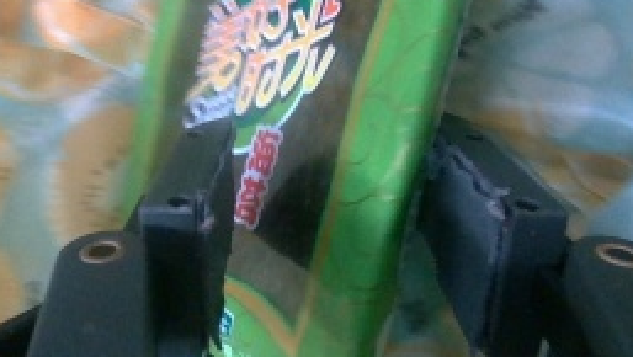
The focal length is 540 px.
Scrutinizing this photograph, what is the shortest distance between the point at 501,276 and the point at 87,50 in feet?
0.383

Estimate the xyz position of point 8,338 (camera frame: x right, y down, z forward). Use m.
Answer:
(-0.039, 0.020, 0.066)

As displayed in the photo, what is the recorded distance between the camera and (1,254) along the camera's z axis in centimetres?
14.6

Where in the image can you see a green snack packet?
[309, 55]

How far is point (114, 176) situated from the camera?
14.5cm

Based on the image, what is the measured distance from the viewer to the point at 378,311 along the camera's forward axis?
82 millimetres

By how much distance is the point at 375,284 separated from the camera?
0.269 ft

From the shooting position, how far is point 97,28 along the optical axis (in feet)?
0.450

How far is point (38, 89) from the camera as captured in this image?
136mm

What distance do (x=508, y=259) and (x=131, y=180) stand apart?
0.348 ft

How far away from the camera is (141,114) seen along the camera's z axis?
14.5cm

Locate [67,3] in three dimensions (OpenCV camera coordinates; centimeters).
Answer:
(-6.6, -4.6, 13.4)

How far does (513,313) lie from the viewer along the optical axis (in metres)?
0.075
